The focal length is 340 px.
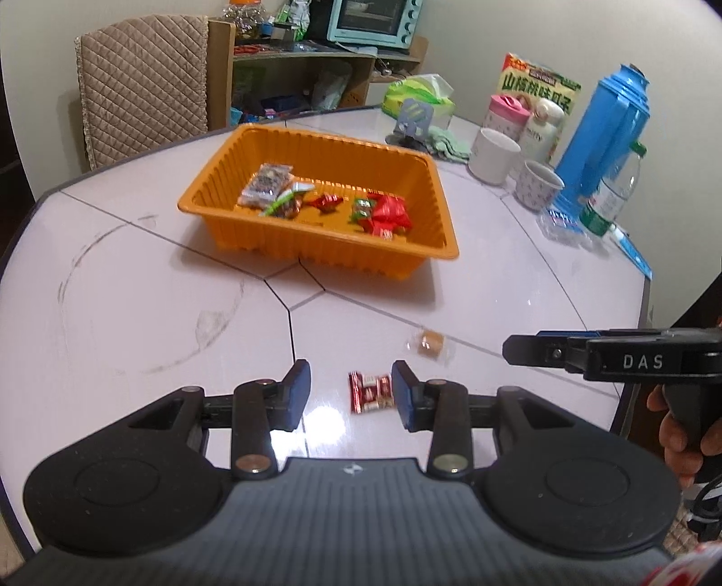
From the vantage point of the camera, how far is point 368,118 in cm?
67.3

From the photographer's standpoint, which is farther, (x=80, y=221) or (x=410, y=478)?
(x=80, y=221)

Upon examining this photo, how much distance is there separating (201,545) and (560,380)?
0.39 meters

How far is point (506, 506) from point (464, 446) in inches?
0.80

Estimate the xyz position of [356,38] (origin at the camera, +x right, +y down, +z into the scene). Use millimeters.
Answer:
(15, -952, 1047)

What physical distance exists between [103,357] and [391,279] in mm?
302

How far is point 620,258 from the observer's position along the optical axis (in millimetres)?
539

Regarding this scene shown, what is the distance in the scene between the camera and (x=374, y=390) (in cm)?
26.1

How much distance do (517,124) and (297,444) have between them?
26.49 inches

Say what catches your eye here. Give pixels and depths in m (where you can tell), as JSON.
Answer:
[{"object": "orange tray", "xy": [442, 217], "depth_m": 0.346}, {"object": "blue thermos", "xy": [603, 131], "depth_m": 0.431}, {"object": "water bottle", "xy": [612, 194]}, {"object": "pink tumbler", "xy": [506, 113], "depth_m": 0.560}, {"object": "clear-wrapped brown cookie", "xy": [430, 344]}, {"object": "quilted chair", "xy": [140, 86], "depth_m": 0.743}]

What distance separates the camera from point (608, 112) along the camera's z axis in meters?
0.41

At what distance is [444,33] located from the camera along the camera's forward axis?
108.9 centimetres

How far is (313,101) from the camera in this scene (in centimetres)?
130.8

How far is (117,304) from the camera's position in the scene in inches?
10.68

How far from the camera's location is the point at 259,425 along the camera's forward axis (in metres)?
0.07

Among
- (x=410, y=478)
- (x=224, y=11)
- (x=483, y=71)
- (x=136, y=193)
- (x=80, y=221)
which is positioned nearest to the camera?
(x=410, y=478)

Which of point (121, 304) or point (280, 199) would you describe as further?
point (280, 199)

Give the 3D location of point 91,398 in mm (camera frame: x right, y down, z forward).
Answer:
(-220, 96, 208)
